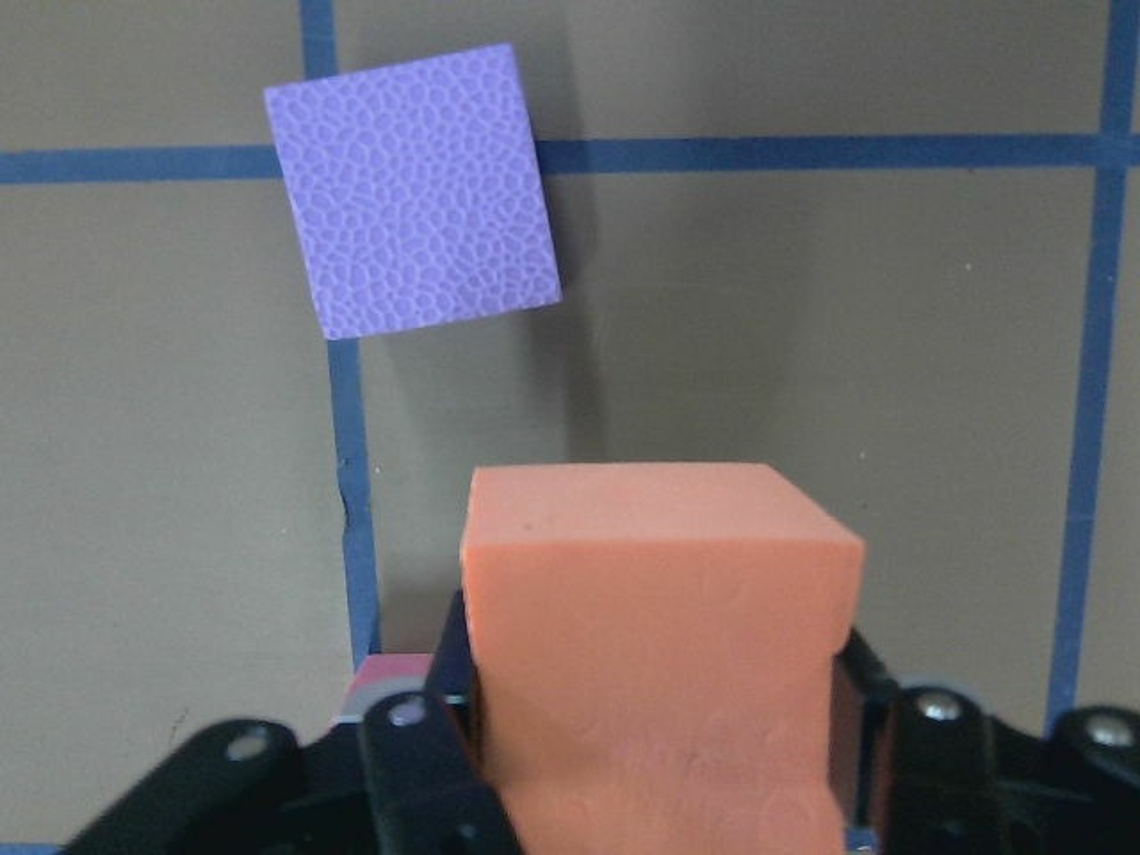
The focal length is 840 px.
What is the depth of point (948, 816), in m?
0.080
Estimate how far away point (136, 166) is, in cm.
25.1
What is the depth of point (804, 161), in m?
0.251
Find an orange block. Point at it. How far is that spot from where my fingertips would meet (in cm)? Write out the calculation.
Where the fingertips would meet: pixel (644, 626), depth ≈ 15.9 cm
Orange block: pixel (663, 606), depth ≈ 12.5 cm
Forward = object depth - fingertip depth = 12.5 - 15.9 = -3.4 cm
Right of the fingertips ≈ 0.0 cm
Down from the fingertips ≈ -1.1 cm
Distance = sqrt(forward^2 + right^2 + down^2) = sqrt((-3.4)^2 + 0.0^2 + (-1.1)^2) = 3.6 cm
